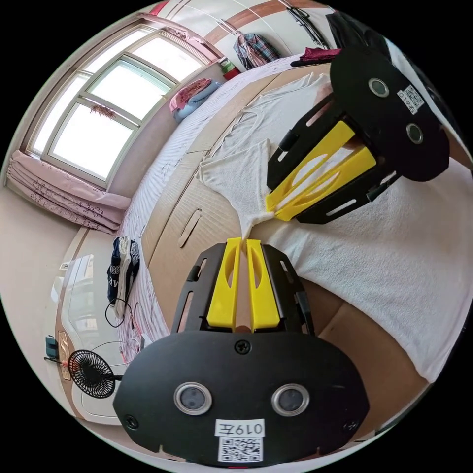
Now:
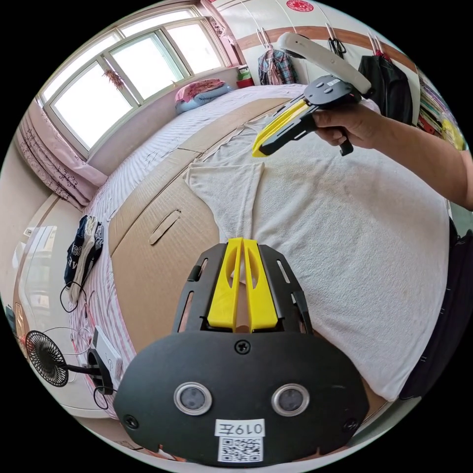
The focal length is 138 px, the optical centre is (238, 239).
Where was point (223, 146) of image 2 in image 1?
[227, 137]
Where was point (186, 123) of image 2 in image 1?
[189, 128]
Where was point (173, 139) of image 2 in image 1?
[181, 146]
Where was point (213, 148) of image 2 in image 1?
[218, 142]
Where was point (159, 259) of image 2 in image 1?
[189, 259]
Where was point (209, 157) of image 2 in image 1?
[216, 152]
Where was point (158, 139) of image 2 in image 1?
[167, 151]
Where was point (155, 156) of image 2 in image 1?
[169, 167]
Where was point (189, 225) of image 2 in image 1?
[211, 220]
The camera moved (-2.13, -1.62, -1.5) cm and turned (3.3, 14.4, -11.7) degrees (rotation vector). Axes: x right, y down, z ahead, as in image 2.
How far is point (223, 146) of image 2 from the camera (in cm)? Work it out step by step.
Match in image 1: (227, 137)
Lens distortion: too large to triangulate
Depth ≈ 49.2 cm
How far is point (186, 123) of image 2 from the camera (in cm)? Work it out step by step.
Match in image 1: (189, 128)
Lens distortion: too large to triangulate
Depth ≈ 110.7 cm
